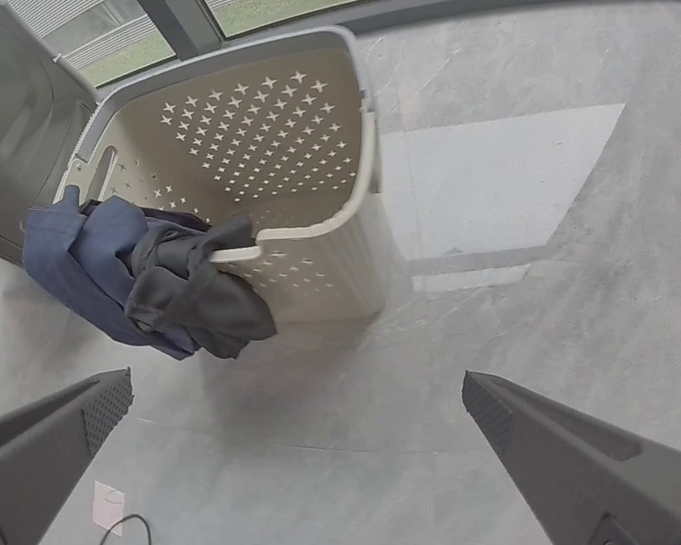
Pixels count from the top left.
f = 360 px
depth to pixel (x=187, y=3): 0.68 m
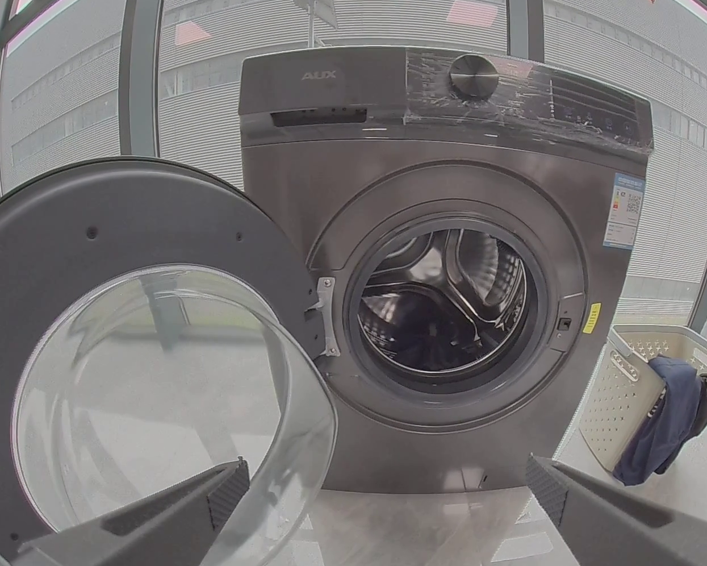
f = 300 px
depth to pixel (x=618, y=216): 0.33 m
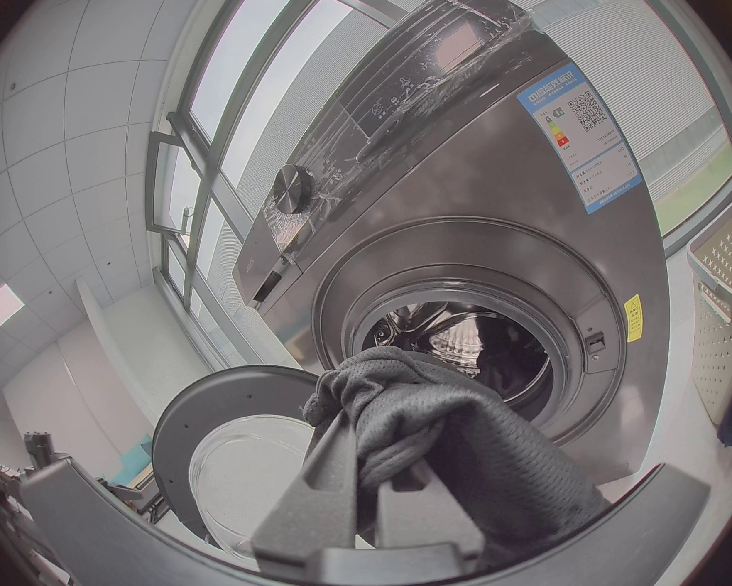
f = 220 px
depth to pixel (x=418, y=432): 0.06 m
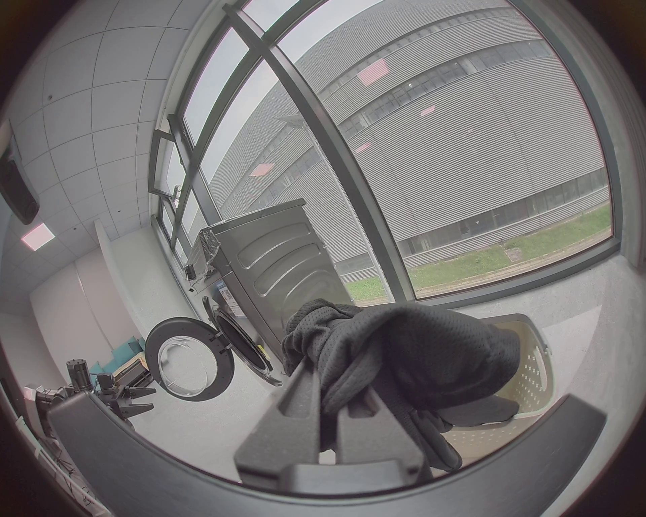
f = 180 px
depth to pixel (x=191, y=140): 1.45 m
